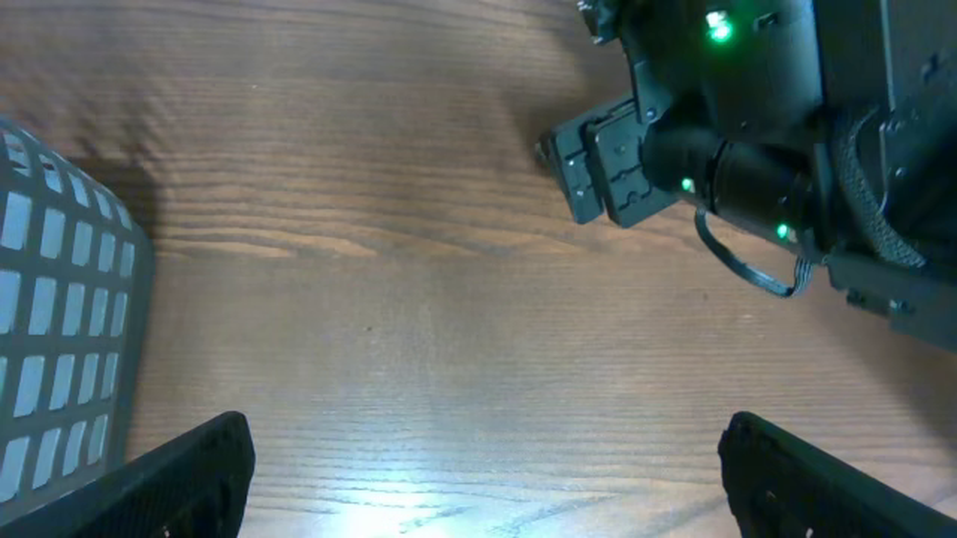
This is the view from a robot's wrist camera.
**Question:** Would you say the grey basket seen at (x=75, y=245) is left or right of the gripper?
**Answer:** Left.

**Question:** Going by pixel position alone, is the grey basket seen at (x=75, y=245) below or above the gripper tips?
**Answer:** Above.

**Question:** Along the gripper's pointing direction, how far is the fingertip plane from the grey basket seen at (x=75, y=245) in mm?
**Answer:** 158 mm.

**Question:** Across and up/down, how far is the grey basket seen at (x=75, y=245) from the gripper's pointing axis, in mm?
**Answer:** 211 mm left, 25 mm down.

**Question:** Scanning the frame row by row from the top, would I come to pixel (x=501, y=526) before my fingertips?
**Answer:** No.

